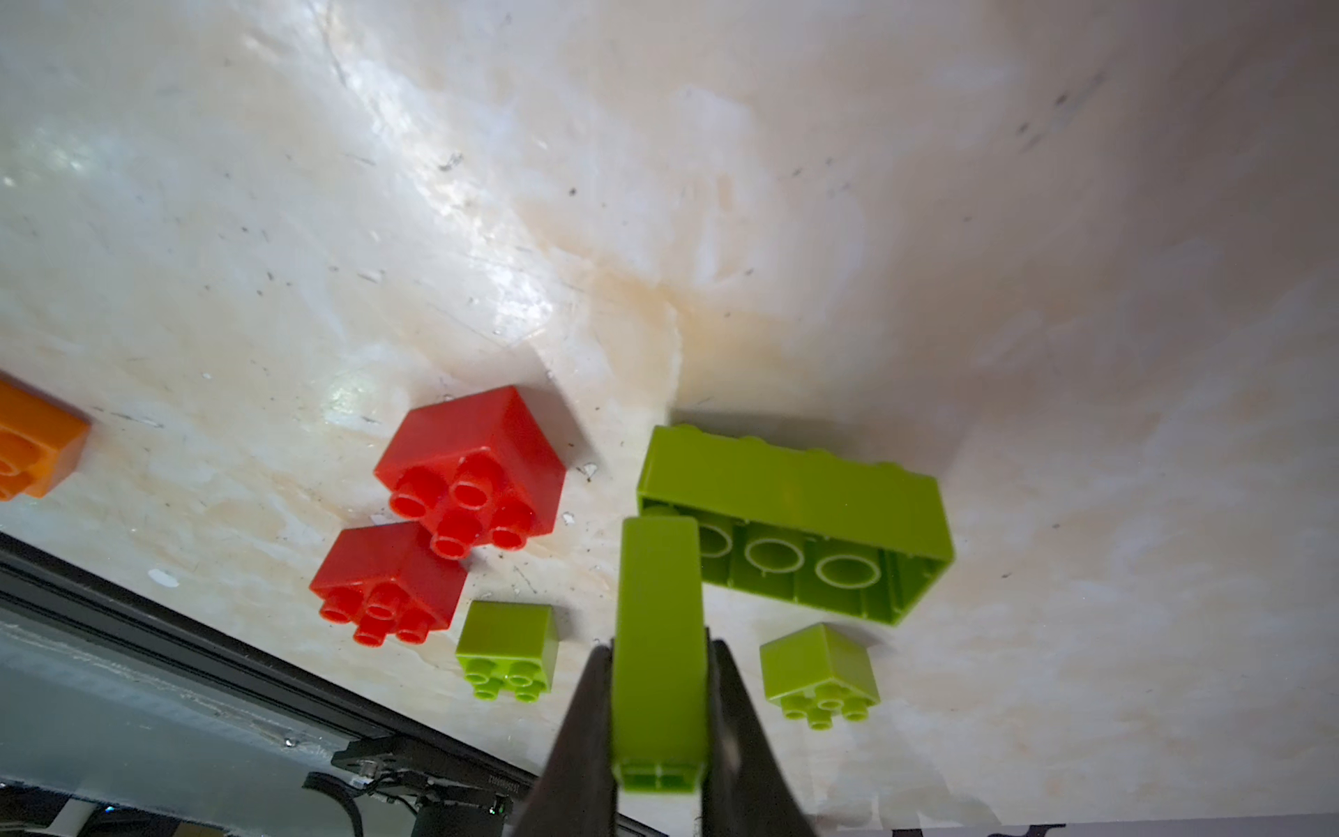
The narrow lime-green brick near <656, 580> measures 0.6 in across.
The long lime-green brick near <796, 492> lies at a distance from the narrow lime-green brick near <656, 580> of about 1.5 in.
